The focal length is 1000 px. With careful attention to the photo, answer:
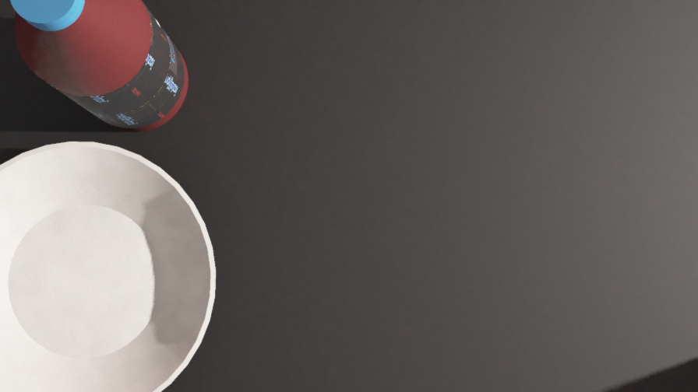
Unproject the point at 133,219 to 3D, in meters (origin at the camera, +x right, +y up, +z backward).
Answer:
(-0.133, -0.015, -0.617)

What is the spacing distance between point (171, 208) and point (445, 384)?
197 mm

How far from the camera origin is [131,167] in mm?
604

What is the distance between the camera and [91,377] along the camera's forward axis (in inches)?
23.73

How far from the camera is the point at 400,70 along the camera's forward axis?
63.0 centimetres

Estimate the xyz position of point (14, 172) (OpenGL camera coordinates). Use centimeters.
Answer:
(-20.1, 1.4, -60.3)

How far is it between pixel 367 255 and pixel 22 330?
21.5 cm

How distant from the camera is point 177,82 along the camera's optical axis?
23.48 inches

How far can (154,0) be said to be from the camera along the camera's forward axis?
0.635 m

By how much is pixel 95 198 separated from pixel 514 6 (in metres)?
0.288

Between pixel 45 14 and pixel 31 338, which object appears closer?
pixel 45 14

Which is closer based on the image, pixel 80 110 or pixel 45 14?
pixel 45 14

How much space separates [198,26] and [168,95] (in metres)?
0.066

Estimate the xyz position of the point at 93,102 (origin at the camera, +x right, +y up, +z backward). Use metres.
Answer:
(-0.135, 0.050, -0.529)

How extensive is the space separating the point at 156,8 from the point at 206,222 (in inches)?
5.52

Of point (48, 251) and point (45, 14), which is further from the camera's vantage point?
point (48, 251)

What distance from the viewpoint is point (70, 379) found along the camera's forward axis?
603 mm

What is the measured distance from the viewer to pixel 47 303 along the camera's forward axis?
0.613 meters

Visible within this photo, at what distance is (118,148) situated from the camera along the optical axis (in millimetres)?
601

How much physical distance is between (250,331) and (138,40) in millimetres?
204

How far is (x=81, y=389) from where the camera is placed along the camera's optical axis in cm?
59.8
